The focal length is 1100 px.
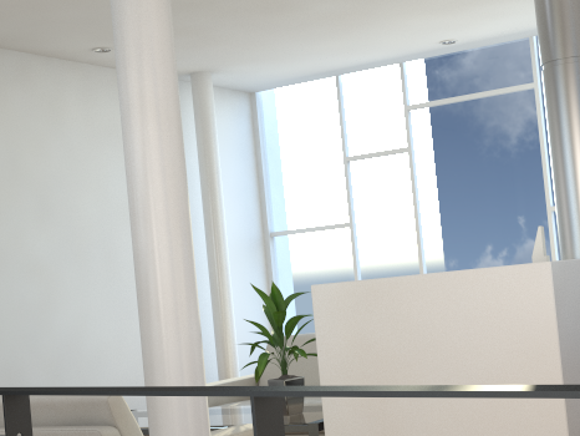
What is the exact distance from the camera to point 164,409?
2.67 meters

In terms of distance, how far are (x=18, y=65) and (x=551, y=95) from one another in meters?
3.80

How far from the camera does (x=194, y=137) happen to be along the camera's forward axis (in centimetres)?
808

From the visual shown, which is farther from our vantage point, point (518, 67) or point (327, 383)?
point (518, 67)

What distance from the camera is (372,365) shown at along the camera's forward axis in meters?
3.16

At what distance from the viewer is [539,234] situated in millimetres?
4416

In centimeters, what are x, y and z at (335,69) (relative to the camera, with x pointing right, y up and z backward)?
(33, 108, -807)

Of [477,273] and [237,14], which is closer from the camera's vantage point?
[477,273]

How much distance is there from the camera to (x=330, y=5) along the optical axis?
6.24 m

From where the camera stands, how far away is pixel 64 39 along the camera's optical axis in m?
6.52

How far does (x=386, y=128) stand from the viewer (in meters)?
8.15

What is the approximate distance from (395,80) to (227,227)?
1654mm

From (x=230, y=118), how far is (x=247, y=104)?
0.28 m

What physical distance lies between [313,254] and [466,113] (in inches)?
64.3

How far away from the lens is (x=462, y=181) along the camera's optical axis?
7813 millimetres

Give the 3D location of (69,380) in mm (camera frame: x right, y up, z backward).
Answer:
(-1328, -982, -6754)

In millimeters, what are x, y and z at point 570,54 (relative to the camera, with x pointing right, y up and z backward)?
(1004, 586, -3901)

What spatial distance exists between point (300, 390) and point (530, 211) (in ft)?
21.0

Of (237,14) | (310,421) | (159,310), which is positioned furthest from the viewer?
(237,14)

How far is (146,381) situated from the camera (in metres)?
2.71

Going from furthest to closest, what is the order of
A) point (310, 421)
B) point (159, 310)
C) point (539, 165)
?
point (539, 165), point (310, 421), point (159, 310)

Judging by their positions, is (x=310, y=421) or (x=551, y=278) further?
(x=310, y=421)

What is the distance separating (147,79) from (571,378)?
4.46 ft
